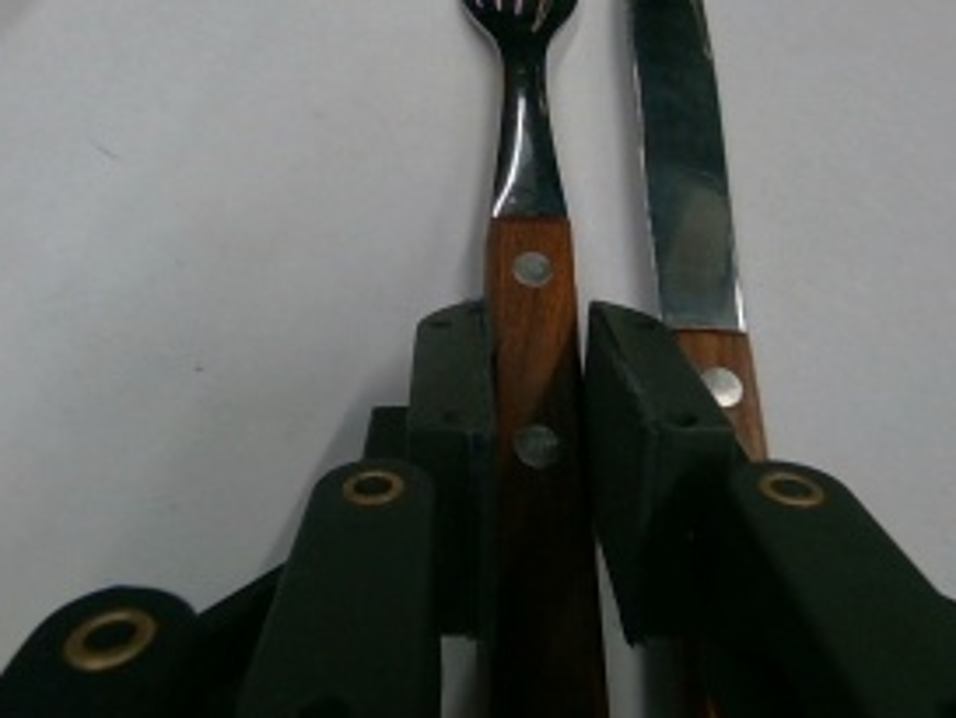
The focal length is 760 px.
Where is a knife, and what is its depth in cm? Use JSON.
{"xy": [684, 155], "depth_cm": 13.1}
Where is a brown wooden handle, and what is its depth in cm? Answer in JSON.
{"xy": [548, 695], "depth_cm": 7.9}
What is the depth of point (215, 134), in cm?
13.6
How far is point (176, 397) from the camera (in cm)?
11.5
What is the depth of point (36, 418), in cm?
11.4
